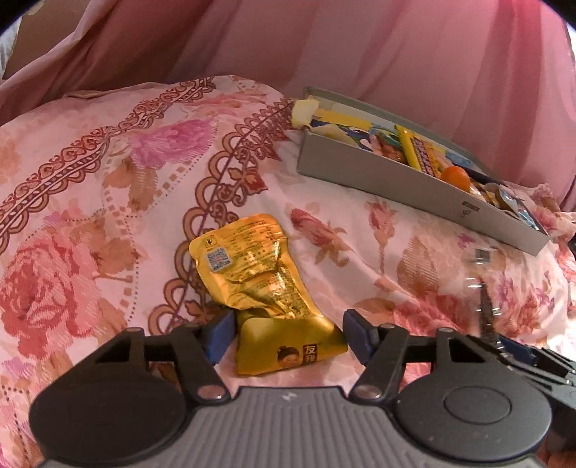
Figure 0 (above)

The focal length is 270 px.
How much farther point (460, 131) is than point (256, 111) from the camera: 23.5 cm.
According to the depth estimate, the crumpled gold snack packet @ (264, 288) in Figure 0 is 14.0 cm from the camera.
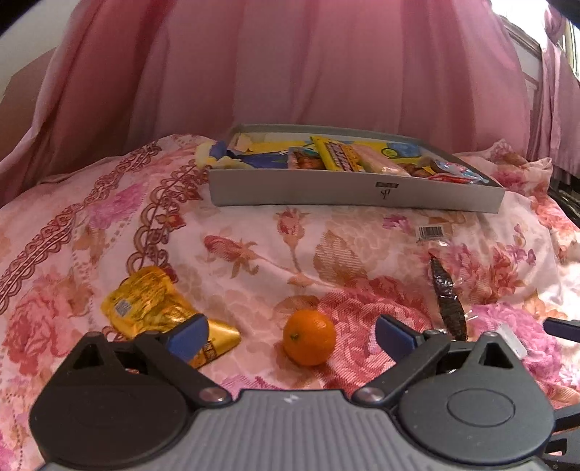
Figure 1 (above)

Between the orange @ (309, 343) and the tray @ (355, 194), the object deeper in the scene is the tray.
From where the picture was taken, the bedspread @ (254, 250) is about 21.8 cm away.
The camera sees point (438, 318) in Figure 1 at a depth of 19.9 cm.
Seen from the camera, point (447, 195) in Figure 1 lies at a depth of 25.0 cm.
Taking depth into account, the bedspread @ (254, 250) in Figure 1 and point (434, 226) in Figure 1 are 18.0 cm apart.
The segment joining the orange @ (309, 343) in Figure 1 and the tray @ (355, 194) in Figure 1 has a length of 14.6 cm.
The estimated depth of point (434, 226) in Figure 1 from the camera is 24.5 cm.
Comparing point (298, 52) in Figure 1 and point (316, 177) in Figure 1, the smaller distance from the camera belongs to point (316, 177) in Figure 1.
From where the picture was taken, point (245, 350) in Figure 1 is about 17.3 cm away.
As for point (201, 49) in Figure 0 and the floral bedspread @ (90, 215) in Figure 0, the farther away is point (201, 49) in Figure 0.
